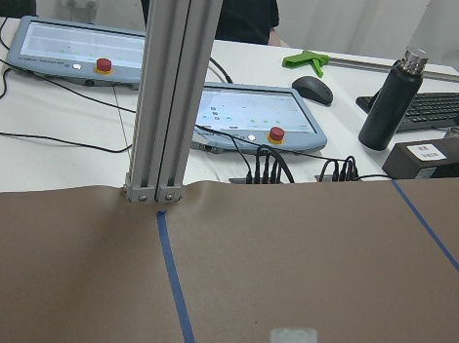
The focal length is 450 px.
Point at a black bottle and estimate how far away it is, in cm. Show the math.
Location: (391, 102)
Edge pixels: (367, 146), (419, 50)
Apparent span = √((419 − 367)² + (146 − 50)²) = 109 px
Physical span ≈ 23.0 cm
Depth = focal length × physical span ÷ apparent span = 450 × 23.0 ÷ 109 = 95.0 cm
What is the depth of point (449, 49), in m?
2.298
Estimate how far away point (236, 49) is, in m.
1.229
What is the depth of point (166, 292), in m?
0.478
